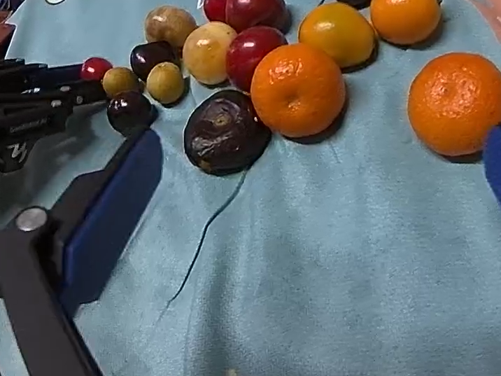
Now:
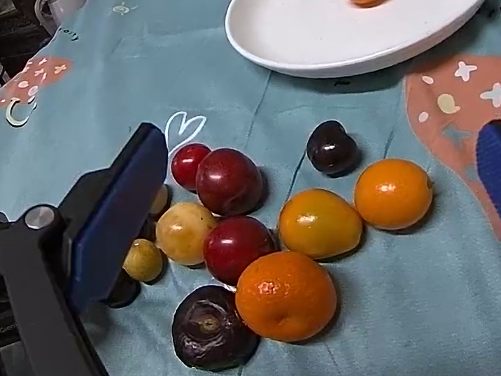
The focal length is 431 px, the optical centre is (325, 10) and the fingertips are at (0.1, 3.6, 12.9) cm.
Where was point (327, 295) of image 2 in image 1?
[337, 88]
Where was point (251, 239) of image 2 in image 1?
[271, 42]
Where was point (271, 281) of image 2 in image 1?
[284, 62]
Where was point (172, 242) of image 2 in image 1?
[197, 54]
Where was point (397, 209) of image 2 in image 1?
[408, 19]
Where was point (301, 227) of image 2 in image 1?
[318, 32]
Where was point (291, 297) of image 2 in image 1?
[302, 77]
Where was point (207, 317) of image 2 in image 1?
[220, 115]
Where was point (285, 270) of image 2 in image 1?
[299, 55]
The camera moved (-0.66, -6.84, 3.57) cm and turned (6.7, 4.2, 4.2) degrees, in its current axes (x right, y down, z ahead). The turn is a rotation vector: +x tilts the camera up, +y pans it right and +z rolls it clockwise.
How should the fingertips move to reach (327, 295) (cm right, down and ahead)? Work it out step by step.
In image 1: (337, 88)
Lens distortion: too large to triangulate
Depth ≈ 15.9 cm
Right of the camera ≈ 0.1 cm
Down from the camera ≈ 12.5 cm
From the fingertips = (right, down, depth) - fingertips = (0.1, 12.5, 15.9) - (0.1, 3.6, 12.9) = (0.0, 8.9, 3.0) cm
Would the fingertips close on that exact spot? no
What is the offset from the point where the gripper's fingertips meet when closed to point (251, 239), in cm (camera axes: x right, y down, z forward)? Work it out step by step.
In image 1: (271, 42)
Lens distortion: too large to triangulate
Depth ≈ 19.3 cm
Right of the camera ≈ -3.7 cm
Down from the camera ≈ 11.5 cm
From the fingertips = (right, down, depth) - fingertips = (-3.7, 11.5, 19.3) - (0.1, 3.6, 12.9) = (-3.8, 7.9, 6.4) cm
Would the fingertips close on that exact spot? no
